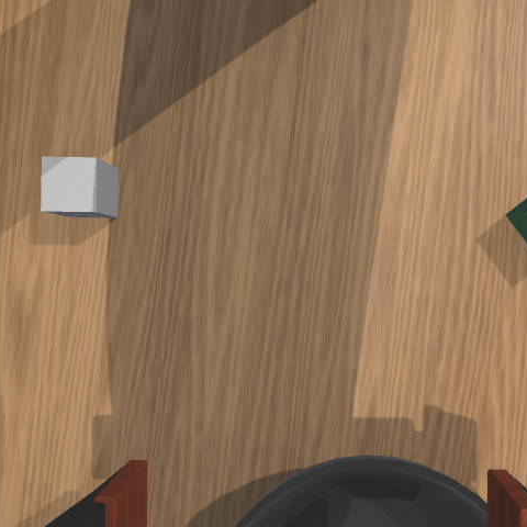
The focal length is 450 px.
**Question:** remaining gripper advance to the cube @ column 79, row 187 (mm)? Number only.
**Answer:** 47

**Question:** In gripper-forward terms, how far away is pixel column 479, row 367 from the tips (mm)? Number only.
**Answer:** 78

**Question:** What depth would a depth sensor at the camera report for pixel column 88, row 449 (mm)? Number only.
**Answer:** 214

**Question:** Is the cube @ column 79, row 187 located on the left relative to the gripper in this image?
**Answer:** Yes

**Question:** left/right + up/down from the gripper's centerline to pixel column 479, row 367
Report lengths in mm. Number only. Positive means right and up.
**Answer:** [78, 24]

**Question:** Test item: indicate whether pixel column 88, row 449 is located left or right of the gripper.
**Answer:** left

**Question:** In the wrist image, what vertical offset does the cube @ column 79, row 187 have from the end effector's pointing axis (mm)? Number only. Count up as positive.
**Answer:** 106

